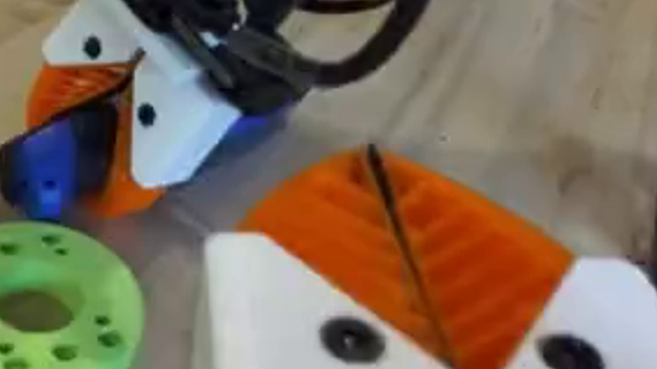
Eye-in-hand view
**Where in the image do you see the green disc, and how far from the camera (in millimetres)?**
31,312, 333 mm

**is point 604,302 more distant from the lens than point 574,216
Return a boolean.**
false

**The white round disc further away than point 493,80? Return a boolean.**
not in this picture

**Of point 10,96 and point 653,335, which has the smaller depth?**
point 653,335

